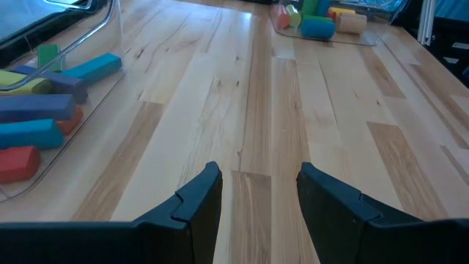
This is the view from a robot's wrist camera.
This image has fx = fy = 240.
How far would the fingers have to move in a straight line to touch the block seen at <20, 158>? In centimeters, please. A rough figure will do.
21
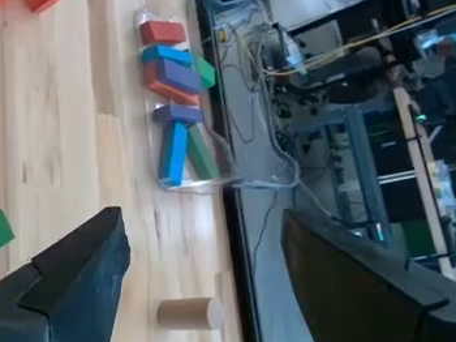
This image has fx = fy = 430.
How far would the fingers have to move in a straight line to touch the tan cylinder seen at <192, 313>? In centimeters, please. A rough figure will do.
32
